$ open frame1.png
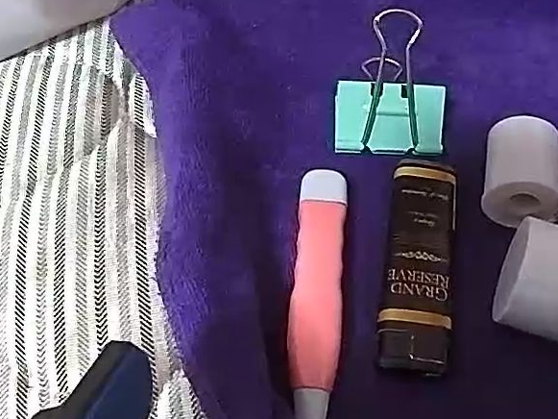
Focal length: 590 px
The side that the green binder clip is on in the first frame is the right.
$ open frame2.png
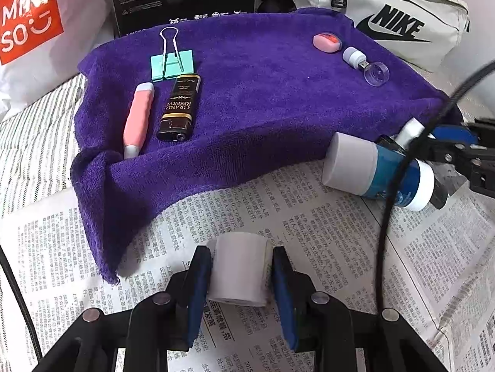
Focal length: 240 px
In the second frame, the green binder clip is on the left.
